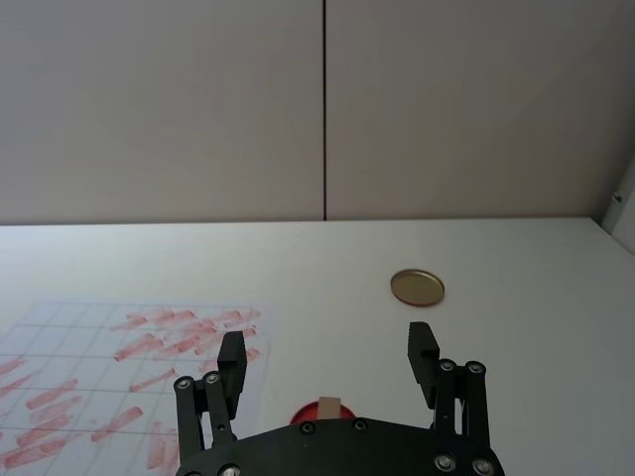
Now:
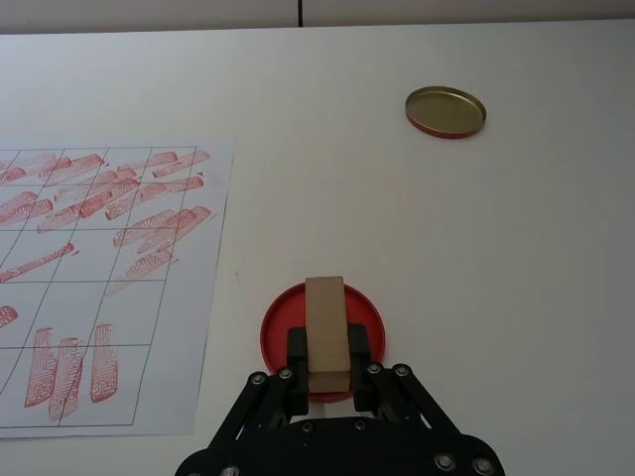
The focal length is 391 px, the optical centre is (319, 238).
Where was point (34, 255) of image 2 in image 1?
[151, 375]
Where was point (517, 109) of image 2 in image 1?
[468, 286]
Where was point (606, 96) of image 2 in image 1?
[533, 277]
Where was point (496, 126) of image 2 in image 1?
[452, 298]
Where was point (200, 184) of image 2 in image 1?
[254, 334]
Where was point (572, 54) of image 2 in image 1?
[512, 244]
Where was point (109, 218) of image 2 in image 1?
[197, 354]
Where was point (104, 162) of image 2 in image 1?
[194, 315]
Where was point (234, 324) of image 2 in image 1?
[271, 427]
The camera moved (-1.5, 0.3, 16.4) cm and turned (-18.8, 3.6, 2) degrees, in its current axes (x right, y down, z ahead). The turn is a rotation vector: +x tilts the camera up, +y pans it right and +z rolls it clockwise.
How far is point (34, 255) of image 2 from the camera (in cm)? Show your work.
Same point in image 1: (151, 375)
Lens distortion: small
With the camera's turn undone = (151, 375) rotated by (18.8, -3.6, -2) degrees = (135, 249)
Shift in x = 135 - 34 = 101 px
Pixels from centre = 135 - 319 = -184 px
Depth = (focal length * move right - pixels from centre * move ahead) / shift = (391 * (-1.5) - (-184) * 16.4) / 101 = (-586.5 - (-3017.6)) / 101 = 2431.1 / 101 = 24.1 cm
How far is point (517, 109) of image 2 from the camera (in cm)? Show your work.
Same point in image 1: (468, 286)
Lens distortion: small
With the camera's turn undone = (468, 286) rotated by (18.8, -3.6, -2) degrees = (442, 152)
Shift in x = 442 - 517 = -75 px
Pixels from centre = 442 - 319 = 123 px
Depth = (focal length * move right - pixels from centre * move ahead) / shift = (391 * (-1.5) - 123 * 16.4) / (-75) = (-586.5 - 2017.2) / (-75) = -2603.7 / (-75) = 34.7 cm
